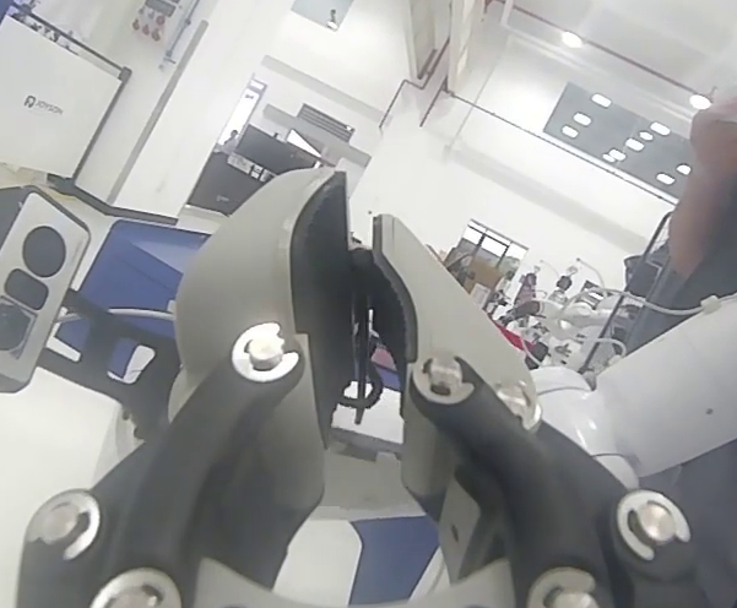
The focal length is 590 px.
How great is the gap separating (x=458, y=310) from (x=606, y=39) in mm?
7882

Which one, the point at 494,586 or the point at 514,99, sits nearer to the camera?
the point at 494,586

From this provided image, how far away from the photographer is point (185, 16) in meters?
4.199

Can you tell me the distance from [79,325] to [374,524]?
58.0 cm

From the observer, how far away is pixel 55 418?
617 mm

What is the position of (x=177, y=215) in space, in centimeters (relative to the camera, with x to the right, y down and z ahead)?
(-171.1, -79.2, 518.7)

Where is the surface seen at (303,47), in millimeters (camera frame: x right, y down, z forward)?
(-809, -3185, 6980)

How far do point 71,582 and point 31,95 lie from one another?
449.9 centimetres

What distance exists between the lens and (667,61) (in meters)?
6.503

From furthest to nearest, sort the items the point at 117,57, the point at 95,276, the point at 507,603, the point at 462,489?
the point at 117,57, the point at 95,276, the point at 462,489, the point at 507,603

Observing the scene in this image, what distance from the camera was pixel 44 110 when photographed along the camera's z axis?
3902 mm

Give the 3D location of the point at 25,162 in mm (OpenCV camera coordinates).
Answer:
(-2443, -994, 4019)

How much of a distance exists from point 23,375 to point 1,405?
45.5 cm

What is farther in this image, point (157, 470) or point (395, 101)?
point (395, 101)

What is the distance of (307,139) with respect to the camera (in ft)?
23.367

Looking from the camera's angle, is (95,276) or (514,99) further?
(514,99)

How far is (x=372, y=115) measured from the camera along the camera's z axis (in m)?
7.466

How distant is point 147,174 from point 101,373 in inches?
188.30

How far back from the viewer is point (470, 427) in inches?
3.39

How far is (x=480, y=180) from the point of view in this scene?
7705 millimetres

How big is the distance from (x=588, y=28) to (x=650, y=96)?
3.781 feet

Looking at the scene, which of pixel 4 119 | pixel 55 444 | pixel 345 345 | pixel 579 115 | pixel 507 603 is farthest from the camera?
pixel 579 115

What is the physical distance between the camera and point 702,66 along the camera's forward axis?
6.247m
